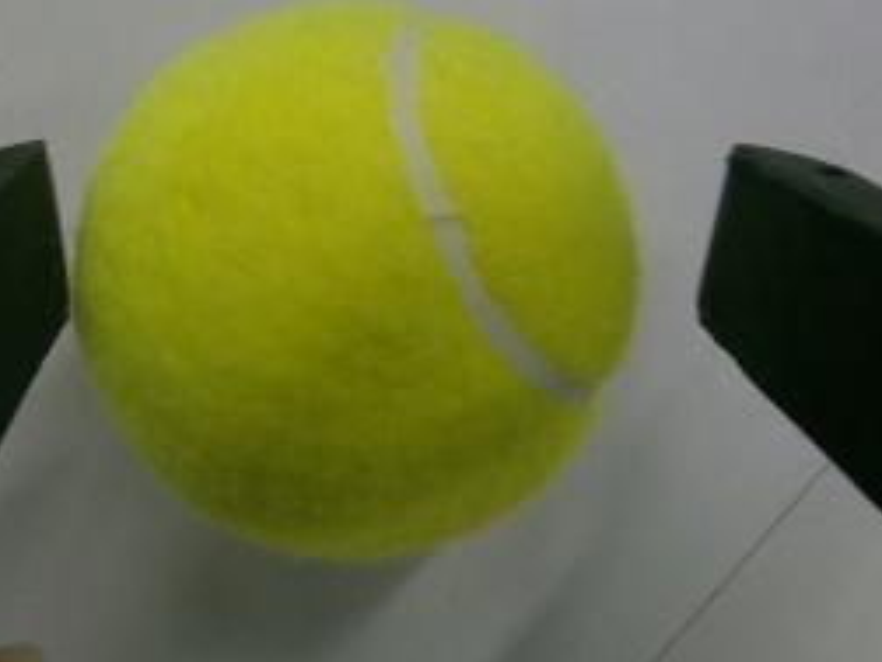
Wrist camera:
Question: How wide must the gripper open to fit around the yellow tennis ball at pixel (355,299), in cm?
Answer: 6

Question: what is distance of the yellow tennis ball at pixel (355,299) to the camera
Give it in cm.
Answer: 6

